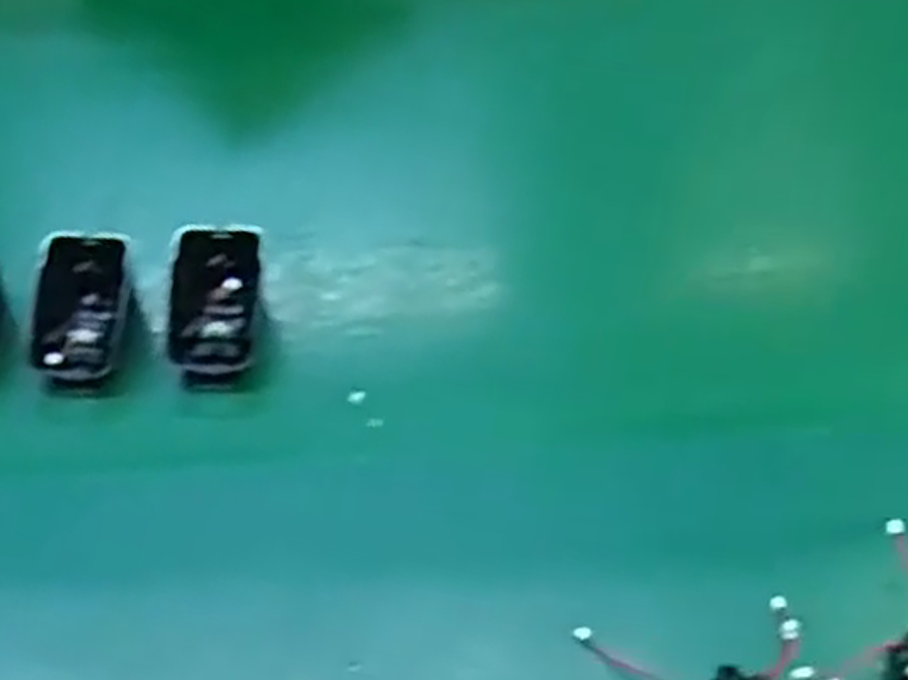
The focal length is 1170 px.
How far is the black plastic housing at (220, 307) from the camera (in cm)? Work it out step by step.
Edge pixels: (215, 227), (211, 387)
Real size ≈ 7.4 cm
Size in the image = √((215 − 211)² + (387 − 227)²) = 160 px
Depth = focal length × real size / size in the image = 1170 × 7.4 / 160 = 54.1 cm
